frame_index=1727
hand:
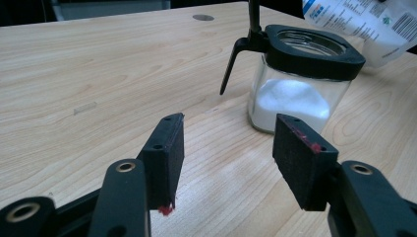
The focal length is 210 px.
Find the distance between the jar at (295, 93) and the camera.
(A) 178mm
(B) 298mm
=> A
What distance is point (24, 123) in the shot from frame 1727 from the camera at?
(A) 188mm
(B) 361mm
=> A
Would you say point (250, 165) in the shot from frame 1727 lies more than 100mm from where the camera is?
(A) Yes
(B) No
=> A
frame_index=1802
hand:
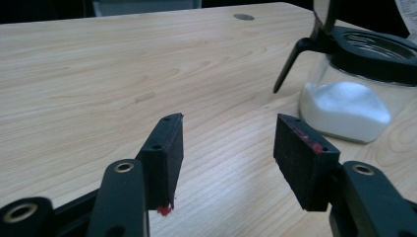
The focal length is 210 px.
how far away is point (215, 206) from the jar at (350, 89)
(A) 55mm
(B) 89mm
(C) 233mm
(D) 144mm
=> D
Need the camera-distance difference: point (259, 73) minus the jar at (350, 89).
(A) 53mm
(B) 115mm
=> B
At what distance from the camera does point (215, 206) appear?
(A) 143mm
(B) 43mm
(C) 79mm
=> A
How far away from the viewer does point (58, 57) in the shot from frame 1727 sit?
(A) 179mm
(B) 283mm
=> B
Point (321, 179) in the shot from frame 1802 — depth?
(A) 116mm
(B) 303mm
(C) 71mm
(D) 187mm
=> C
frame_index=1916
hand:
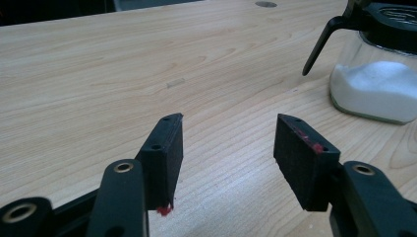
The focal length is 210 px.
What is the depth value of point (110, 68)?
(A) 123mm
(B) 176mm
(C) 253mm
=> C
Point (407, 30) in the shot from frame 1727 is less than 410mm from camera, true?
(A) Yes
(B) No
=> A
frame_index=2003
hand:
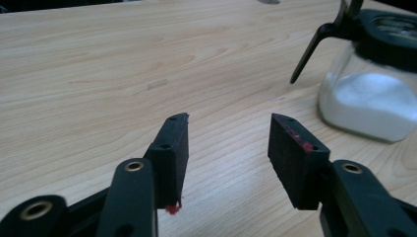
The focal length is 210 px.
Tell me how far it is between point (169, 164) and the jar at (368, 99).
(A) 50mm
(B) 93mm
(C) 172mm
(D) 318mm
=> C
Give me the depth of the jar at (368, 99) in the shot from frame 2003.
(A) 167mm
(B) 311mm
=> A
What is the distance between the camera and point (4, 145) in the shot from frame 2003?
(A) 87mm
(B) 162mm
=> B
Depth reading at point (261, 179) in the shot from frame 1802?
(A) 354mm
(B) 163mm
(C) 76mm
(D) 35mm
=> B
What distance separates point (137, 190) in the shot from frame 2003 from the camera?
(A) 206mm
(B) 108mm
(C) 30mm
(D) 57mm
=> D
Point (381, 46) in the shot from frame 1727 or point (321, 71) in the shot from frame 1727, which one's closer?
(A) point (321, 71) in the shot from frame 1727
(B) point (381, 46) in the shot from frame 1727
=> A
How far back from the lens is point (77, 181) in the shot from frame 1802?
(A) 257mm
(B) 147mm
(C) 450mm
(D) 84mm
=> B
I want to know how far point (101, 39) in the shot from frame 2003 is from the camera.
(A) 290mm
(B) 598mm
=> A
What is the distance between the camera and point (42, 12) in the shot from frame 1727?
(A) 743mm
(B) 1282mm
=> B
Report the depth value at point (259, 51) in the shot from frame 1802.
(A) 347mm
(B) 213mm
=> A
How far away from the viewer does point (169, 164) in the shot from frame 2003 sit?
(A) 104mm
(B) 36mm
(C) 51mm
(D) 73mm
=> D
